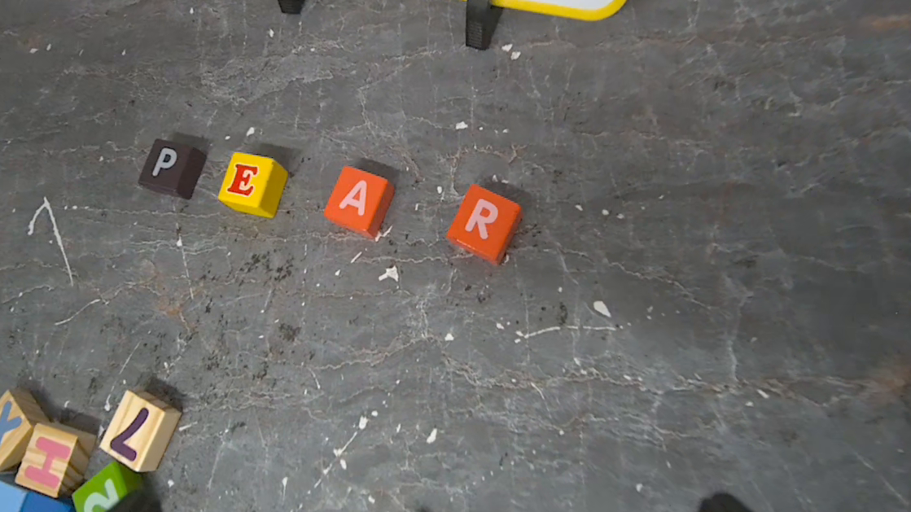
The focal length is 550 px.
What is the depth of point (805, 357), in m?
0.245
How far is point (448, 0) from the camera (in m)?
0.350
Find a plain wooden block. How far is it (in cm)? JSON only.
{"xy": [142, 425], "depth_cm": 29.0}
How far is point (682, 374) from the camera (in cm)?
25.4
